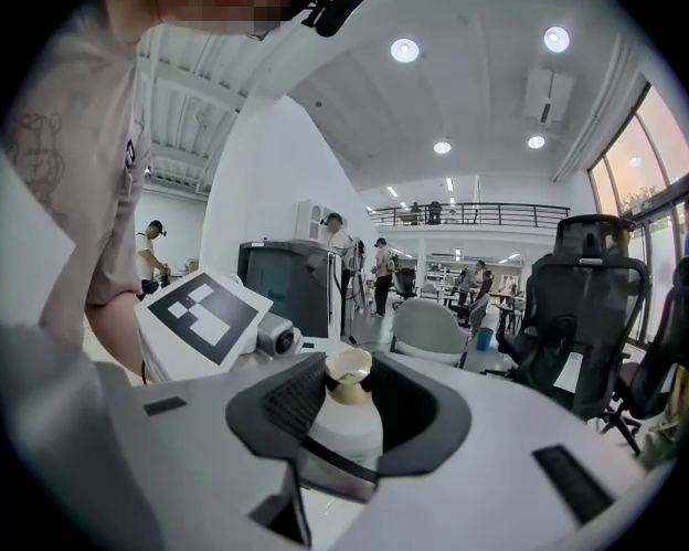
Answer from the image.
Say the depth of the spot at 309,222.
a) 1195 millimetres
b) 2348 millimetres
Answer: b)
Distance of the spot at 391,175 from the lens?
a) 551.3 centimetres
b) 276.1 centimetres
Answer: a)
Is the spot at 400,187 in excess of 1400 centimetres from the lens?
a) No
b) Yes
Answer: a)
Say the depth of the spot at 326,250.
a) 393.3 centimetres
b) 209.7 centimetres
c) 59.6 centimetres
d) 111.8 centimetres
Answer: d)
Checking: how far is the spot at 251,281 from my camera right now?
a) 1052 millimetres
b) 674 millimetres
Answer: a)
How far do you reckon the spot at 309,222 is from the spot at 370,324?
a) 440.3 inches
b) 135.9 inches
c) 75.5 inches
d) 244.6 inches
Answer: c)
